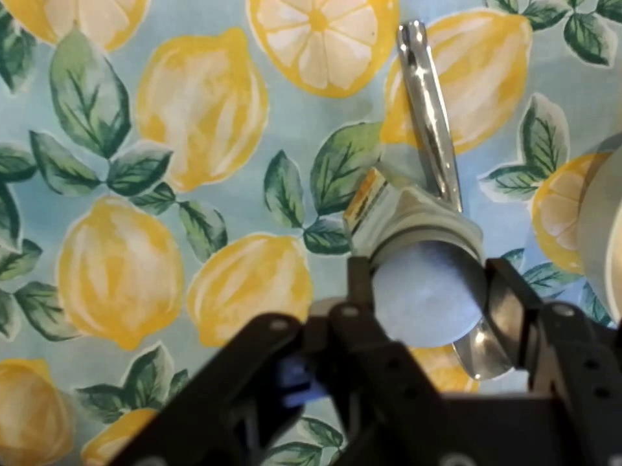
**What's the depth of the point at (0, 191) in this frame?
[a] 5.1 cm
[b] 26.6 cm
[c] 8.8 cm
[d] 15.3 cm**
[b] 26.6 cm

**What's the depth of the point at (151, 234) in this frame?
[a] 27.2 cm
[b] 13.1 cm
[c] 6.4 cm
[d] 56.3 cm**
[a] 27.2 cm

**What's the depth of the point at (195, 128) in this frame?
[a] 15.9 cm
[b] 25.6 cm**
[b] 25.6 cm

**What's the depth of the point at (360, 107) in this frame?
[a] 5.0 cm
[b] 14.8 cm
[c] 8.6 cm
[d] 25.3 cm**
[d] 25.3 cm

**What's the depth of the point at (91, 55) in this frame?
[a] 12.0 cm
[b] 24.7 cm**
[b] 24.7 cm

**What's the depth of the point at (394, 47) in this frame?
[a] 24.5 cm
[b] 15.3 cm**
[a] 24.5 cm

